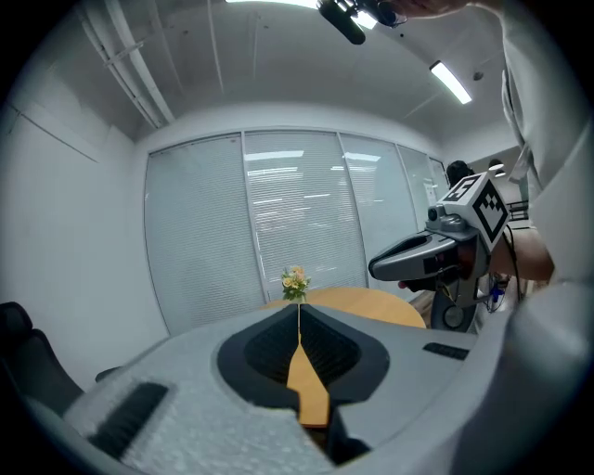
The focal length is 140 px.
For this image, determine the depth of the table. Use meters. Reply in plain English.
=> About 0.73 m.
